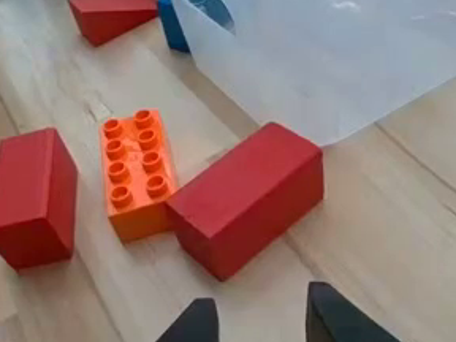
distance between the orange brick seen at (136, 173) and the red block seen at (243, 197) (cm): 5.9
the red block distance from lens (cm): 19.6
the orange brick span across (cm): 3.1
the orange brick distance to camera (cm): 23.3
